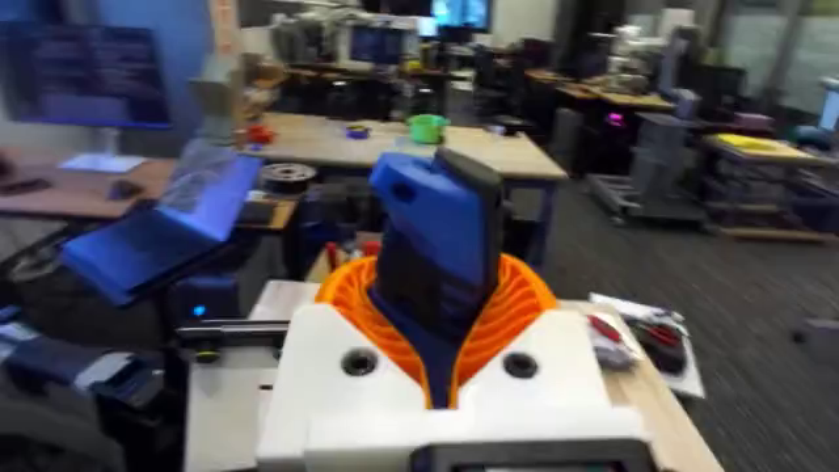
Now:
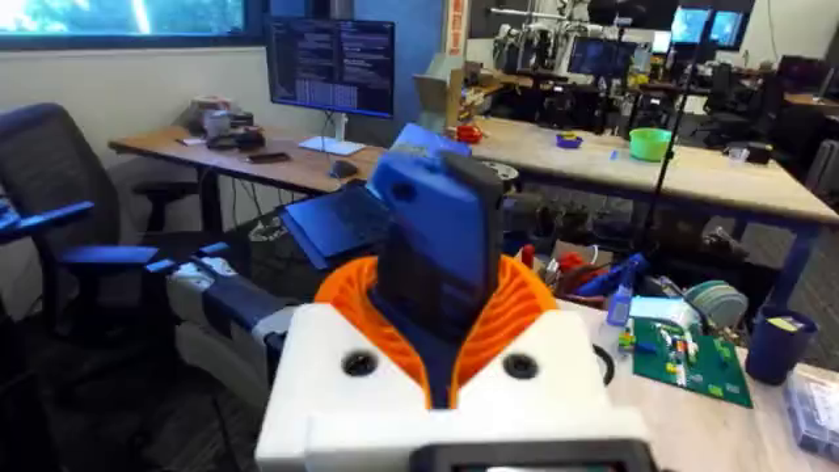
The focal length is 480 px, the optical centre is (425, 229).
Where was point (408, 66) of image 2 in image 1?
[178, 67]
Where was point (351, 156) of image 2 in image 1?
[132, 173]
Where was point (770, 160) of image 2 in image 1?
[520, 133]
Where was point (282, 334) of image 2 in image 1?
[107, 381]
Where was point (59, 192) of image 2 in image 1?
out of view
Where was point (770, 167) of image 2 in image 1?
[520, 139]
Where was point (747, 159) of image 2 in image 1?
[504, 134]
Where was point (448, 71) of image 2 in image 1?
[226, 72]
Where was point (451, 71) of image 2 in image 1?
[229, 72]
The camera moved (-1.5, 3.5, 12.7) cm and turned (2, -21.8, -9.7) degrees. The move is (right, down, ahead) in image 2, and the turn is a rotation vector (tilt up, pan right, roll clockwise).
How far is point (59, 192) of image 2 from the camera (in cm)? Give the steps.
Match in image 1: out of view, so can't triangulate
Depth by eye: about 143.9 cm
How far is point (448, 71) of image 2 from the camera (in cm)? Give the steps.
Match in image 1: (226, 72)
Lens distortion: small
Without the rotation = (226, 72) rotated by (-2, 21.8, 9.7) degrees = (444, 86)
Shift in y = 86 - 71 = 15 px
Pixels from centre = 86 - 229 = -143 px
Depth = (focal length * move down - pixels from centre * move ahead) / shift = (480 * 3.5 - (-143) * 12.7) / 15 = (1680 - (-1816.1)) / 15 = 3496.1 / 15 = 233.1 cm
